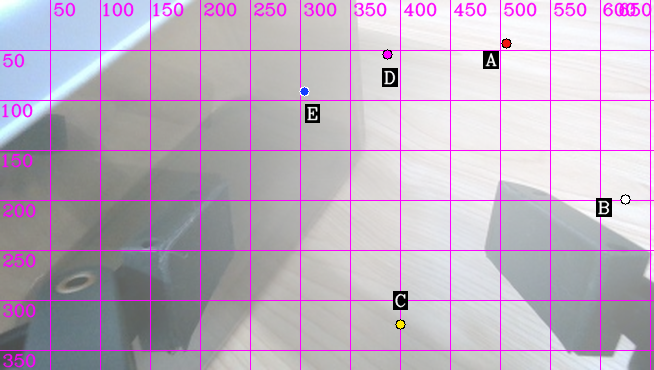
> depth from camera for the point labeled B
The point labeled B sits about 5.5 inches away.
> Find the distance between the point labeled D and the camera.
About 9.3 inches from the camera.
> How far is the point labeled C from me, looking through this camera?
5.2 inches.
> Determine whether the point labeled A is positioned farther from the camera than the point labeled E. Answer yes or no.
yes
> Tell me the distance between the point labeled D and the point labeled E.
The distance is about 5.4 inches.
